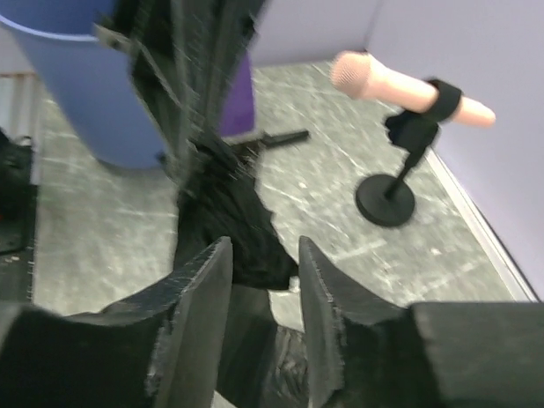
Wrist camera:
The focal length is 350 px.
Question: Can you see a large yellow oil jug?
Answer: no

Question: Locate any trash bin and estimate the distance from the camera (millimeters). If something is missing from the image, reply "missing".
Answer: (72,77), 405 mm

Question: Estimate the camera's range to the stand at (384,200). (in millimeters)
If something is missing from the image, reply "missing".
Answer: 608 mm

